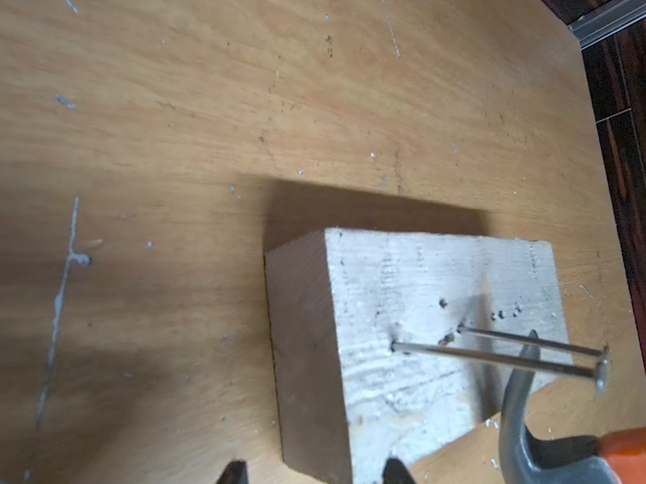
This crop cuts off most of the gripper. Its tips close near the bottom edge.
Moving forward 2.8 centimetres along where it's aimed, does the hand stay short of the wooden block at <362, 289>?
Yes.
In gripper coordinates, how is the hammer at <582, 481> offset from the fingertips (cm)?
Right 11.7 centimetres; down 5.8 centimetres; forward 3.8 centimetres.
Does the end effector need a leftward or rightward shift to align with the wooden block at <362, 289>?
Right.
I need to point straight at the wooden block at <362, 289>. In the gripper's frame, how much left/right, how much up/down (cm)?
Right 2.0 centimetres; up 2.4 centimetres.
